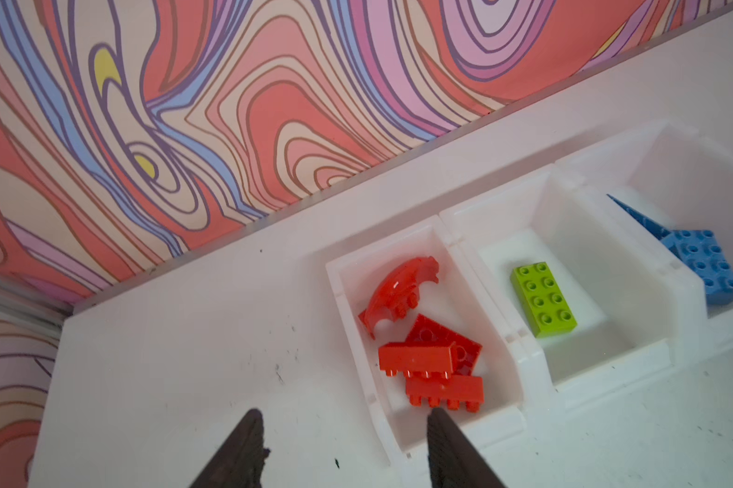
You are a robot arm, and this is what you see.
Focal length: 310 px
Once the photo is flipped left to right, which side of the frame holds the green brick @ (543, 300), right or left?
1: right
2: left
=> 2
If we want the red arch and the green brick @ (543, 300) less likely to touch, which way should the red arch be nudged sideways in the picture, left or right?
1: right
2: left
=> 2
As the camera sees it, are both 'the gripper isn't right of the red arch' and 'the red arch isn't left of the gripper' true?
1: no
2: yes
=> 2
